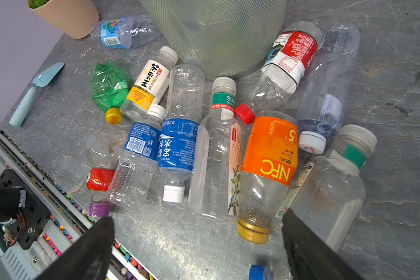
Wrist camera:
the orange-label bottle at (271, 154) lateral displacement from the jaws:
9.7 cm right
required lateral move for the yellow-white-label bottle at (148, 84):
Left
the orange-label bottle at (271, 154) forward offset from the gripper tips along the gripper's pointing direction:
14.6 cm
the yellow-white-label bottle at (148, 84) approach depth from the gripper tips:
29.6 cm
